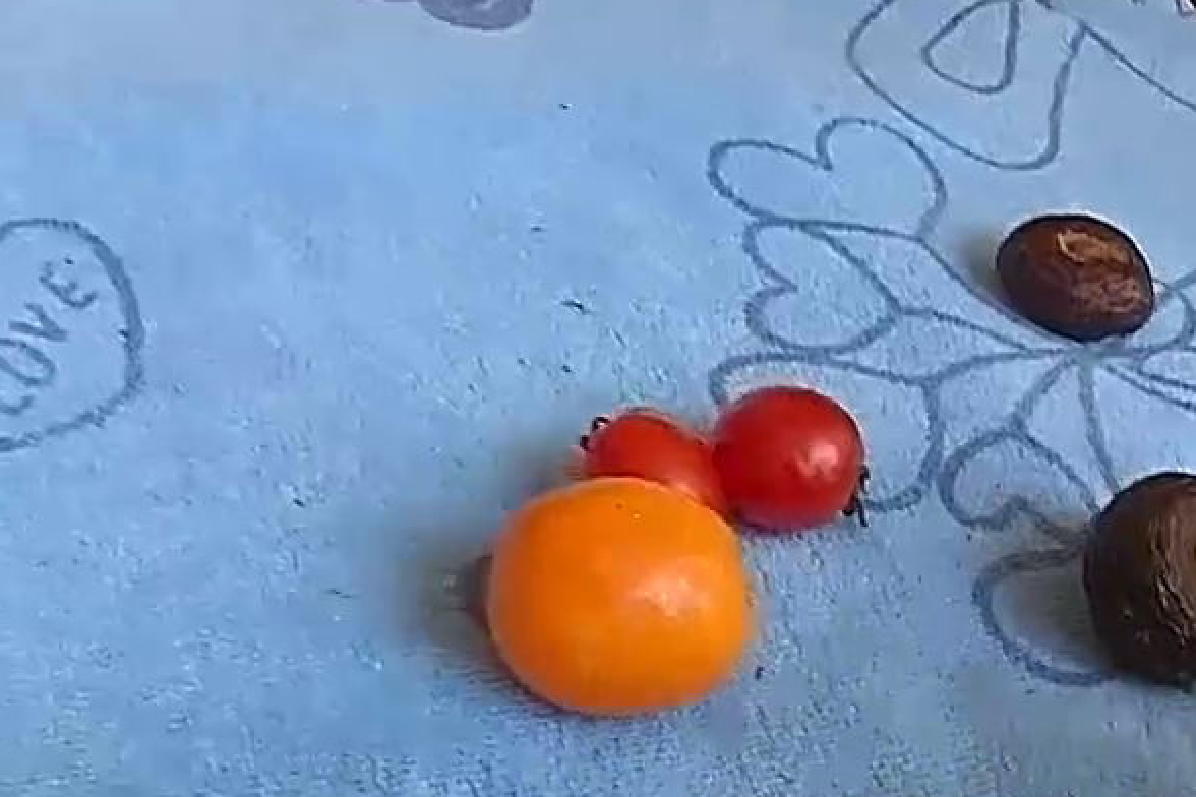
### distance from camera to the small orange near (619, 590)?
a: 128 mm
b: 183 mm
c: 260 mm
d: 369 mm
b: 183 mm

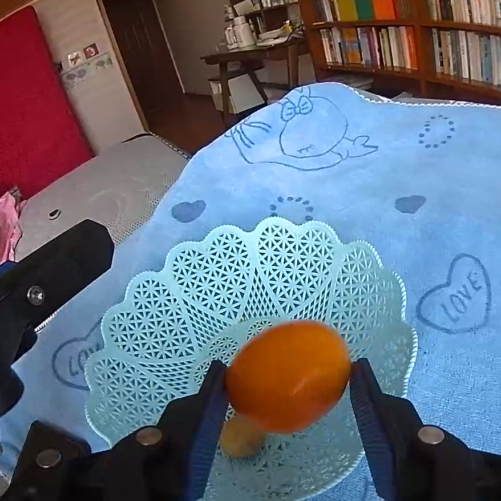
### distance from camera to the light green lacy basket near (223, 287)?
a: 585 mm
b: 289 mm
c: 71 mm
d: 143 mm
b: 289 mm

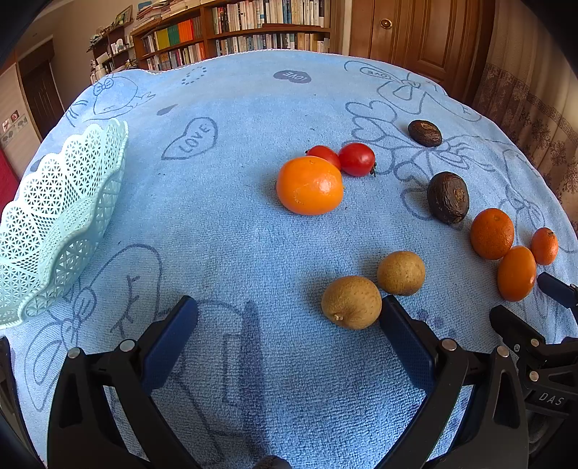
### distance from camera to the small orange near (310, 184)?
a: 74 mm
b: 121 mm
b: 121 mm

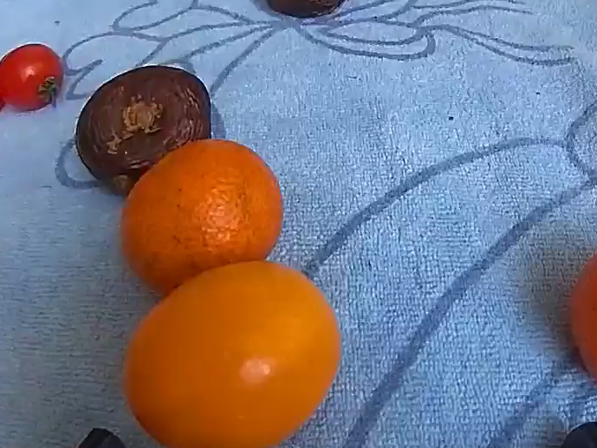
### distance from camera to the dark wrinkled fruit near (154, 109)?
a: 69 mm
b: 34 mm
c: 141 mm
c: 141 mm

